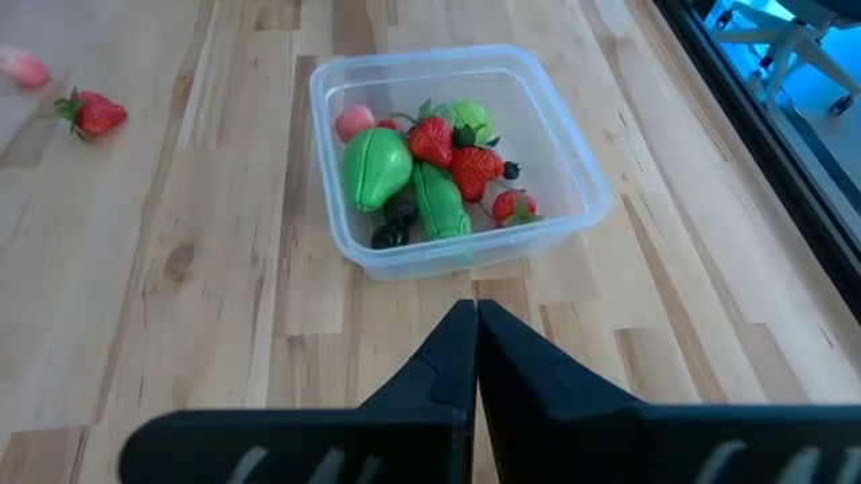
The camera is 275 mm above the table.
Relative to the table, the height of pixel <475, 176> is 23 mm.
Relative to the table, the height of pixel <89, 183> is 0 mm.
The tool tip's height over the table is 173 mm.
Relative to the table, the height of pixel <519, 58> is 64 mm.
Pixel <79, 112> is 20 mm above the table.
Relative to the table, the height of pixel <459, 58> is 63 mm.
